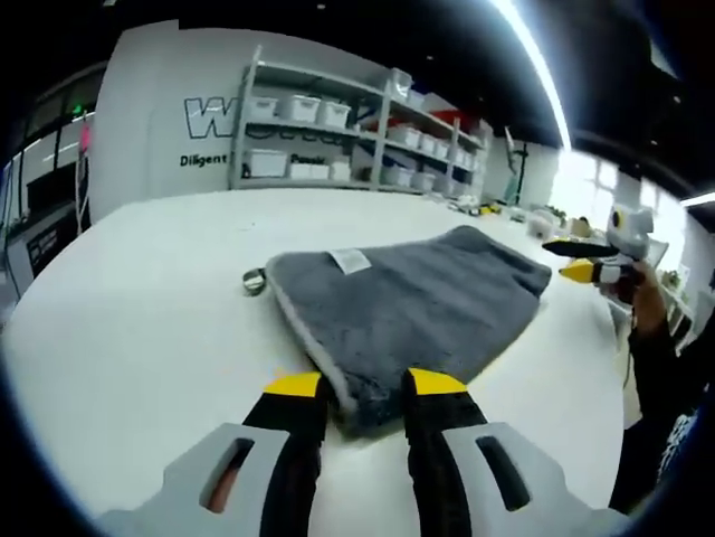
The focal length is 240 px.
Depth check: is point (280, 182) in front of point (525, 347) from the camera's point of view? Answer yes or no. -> no
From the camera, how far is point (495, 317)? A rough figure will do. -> 0.2 m
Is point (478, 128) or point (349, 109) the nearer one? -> point (349, 109)
